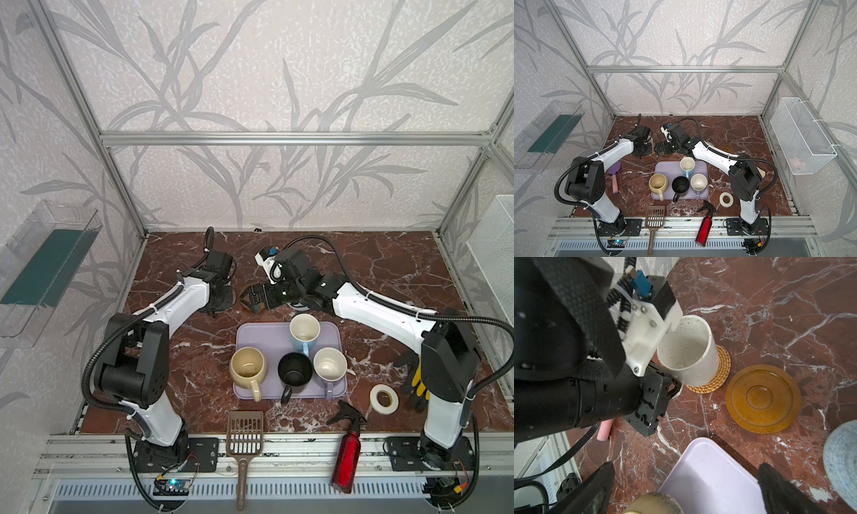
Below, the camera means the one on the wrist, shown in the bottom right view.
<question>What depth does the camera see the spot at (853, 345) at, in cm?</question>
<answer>21.7 cm</answer>
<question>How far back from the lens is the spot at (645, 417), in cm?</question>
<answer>15.2 cm</answer>
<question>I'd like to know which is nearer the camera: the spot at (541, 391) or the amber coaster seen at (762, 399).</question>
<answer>the spot at (541, 391)</answer>
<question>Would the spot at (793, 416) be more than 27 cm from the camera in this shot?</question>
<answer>no</answer>
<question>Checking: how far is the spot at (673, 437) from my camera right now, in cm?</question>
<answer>29.6 cm</answer>
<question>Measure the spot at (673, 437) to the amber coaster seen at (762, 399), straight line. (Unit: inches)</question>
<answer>7.1 in</answer>
